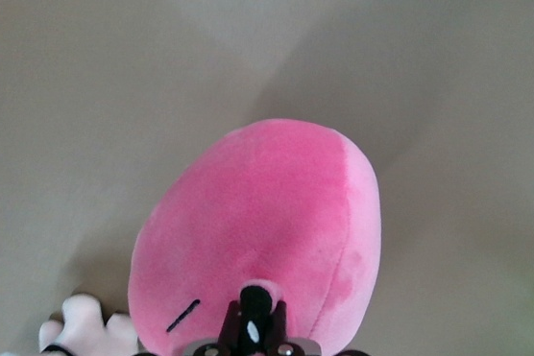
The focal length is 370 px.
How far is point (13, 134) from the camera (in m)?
0.374
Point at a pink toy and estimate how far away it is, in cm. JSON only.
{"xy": [274, 212], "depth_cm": 17.9}
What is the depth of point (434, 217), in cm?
44.2
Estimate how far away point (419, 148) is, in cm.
40.9
